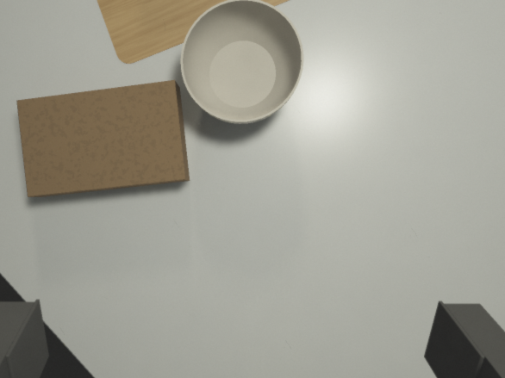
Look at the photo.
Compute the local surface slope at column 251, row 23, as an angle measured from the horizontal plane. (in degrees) about 59 degrees
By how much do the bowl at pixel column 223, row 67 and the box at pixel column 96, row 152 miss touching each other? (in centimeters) about 1.1 cm
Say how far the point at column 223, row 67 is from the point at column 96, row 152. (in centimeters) about 13.6 cm
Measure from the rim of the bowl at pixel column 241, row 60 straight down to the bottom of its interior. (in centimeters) about 4.4 cm
